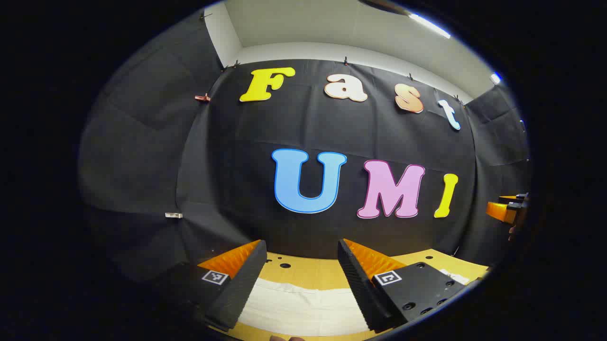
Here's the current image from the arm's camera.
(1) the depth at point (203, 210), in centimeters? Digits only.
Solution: 65.5
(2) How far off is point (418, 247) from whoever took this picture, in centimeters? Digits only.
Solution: 61.3
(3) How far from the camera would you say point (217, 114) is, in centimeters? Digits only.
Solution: 72.2
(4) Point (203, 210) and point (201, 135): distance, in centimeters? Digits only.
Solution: 48.2
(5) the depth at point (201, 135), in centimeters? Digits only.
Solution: 71.7
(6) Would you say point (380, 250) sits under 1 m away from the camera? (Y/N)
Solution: Y
